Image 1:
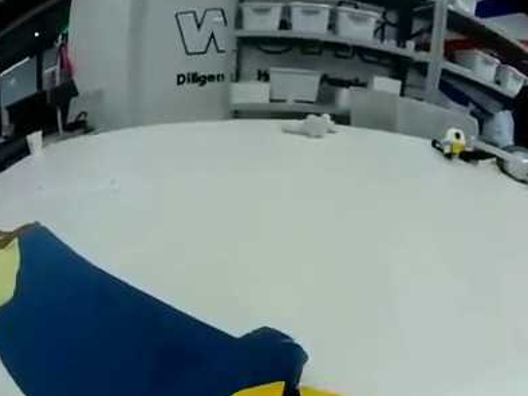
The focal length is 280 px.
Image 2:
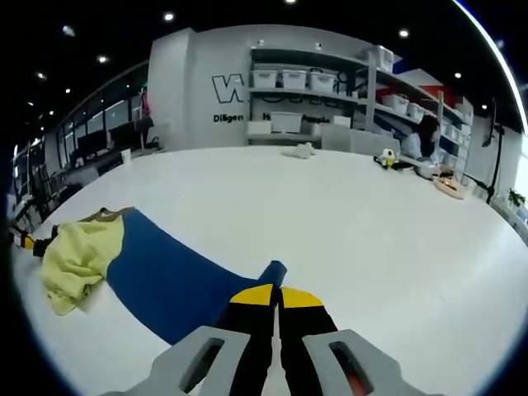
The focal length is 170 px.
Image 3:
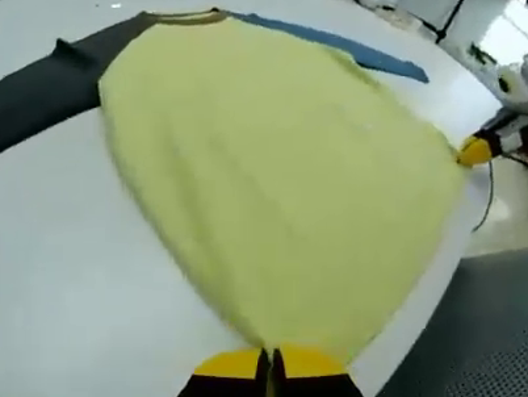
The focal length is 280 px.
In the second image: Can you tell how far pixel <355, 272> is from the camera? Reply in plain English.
Its depth is about 20.2 centimetres.
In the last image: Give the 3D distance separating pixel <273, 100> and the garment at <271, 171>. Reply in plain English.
Around 8.7 centimetres, point to point.
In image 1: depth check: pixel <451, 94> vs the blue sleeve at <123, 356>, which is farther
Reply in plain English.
It would be pixel <451, 94>.
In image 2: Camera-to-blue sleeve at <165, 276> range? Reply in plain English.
16.8 centimetres.
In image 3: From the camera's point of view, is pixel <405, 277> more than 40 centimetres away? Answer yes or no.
No
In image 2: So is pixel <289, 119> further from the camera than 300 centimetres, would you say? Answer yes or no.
No
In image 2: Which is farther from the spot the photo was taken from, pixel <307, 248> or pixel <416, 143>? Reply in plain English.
The more distant is pixel <416, 143>.
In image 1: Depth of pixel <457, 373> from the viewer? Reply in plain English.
Close to 13.3 centimetres.
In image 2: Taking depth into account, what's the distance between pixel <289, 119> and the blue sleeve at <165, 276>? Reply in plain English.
Straight line: 220.3 centimetres.
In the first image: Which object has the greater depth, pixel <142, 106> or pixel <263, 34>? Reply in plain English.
Pixel <142, 106> is further.
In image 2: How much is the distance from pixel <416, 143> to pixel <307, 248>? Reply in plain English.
Just about 166.5 centimetres.
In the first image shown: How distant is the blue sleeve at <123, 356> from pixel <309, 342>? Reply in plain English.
Estimated: 12.9 centimetres.
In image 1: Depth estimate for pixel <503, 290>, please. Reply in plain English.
Depth: 20.8 centimetres.
